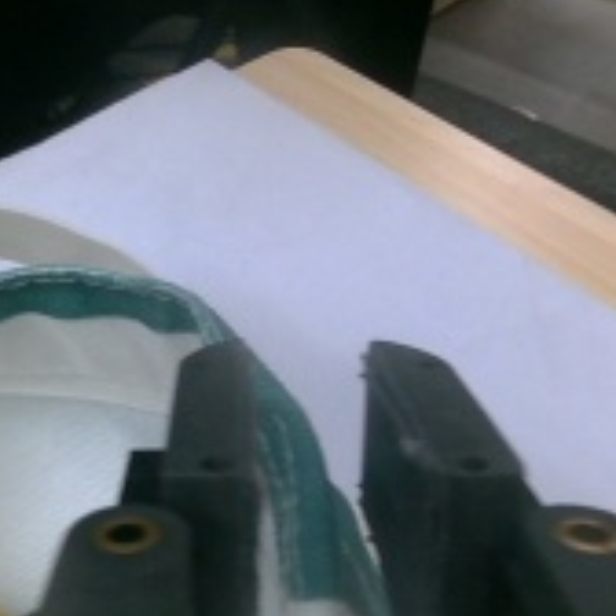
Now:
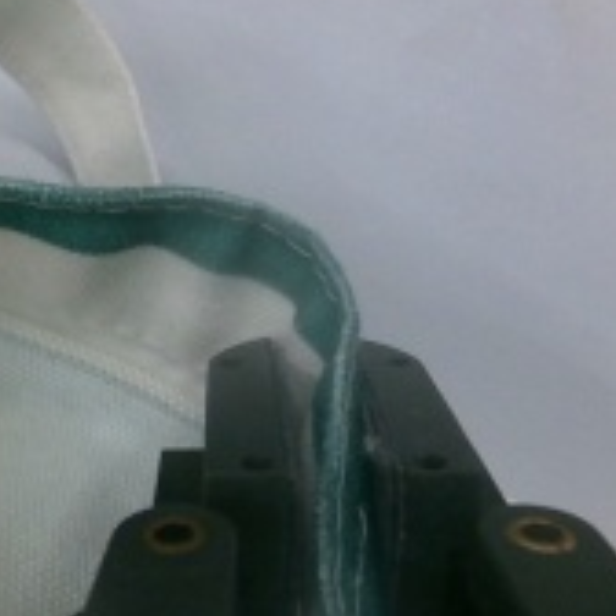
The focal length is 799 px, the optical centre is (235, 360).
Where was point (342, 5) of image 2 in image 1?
[420, 323]
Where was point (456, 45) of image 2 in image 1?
[484, 355]
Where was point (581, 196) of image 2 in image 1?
[549, 449]
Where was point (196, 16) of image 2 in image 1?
[334, 319]
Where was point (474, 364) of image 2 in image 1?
hidden
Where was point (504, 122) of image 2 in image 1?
[508, 403]
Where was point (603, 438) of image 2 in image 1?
hidden
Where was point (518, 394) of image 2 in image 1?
hidden
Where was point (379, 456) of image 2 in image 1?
on the gripper
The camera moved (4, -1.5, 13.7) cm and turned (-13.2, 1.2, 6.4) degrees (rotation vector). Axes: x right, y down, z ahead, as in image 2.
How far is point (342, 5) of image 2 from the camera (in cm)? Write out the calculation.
Match in image 1: (420, 323)
Lens distortion: small
With the camera's turn undone = (420, 323) rotated by (13.2, -1.2, -6.4) degrees = (394, 113)
Shift in y = 113 - 5 = 108 px
Pixels from centre = 113 - 360 = -247 px
Depth = (focal length * move down - pixels from centre * move ahead) / shift = (799 * (-1.5) - (-247) * 13.7) / 108 = (-1198.5 - (-3383.9)) / 108 = 2185.4 / 108 = 20.2 cm
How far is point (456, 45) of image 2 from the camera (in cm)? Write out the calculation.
Match in image 1: (484, 355)
Lens distortion: small
With the camera's turn undone = (484, 355) rotated by (13.2, -1.2, -6.4) degrees = (461, 140)
Shift in y = 140 - 45 = 95 px
Pixels from centre = 140 - 360 = -220 px
Depth = (focal length * move down - pixels from centre * move ahead) / shift = (799 * (-1.5) - (-220) * 13.7) / 95 = (-1198.5 - (-3014)) / 95 = 1815.5 / 95 = 19.1 cm
